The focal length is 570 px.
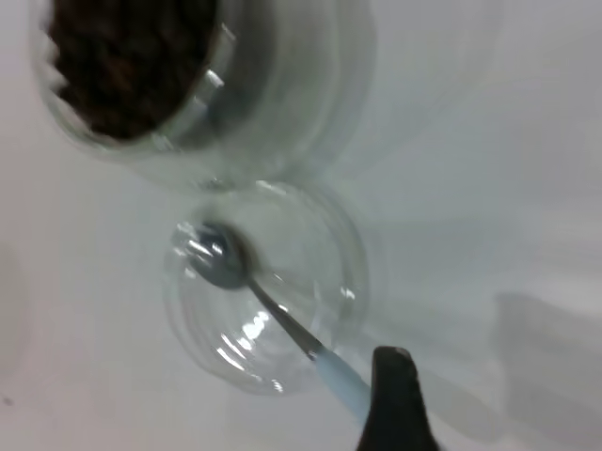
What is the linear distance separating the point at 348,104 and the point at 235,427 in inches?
5.98

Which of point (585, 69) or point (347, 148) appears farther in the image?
point (347, 148)

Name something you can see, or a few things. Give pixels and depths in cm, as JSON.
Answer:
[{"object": "spoon", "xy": [282, 315], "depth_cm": 25.0}]

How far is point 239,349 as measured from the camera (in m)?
0.261

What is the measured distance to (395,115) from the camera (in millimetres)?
224

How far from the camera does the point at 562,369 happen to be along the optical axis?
0.641 ft

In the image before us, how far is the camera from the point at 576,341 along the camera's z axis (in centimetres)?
19.3

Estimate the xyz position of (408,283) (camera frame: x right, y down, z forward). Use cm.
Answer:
(4.4, 2.1, 22.2)

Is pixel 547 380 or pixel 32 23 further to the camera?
pixel 32 23

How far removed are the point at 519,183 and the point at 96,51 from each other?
0.506 feet

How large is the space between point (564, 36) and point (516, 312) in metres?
0.095

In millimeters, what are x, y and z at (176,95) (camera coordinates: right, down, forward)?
(-39, -45, 189)

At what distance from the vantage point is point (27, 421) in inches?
13.05

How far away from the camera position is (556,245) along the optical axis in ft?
0.641

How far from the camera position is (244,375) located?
0.259 m

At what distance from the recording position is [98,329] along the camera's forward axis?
30.5cm

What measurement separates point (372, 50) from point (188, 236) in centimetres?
12.1
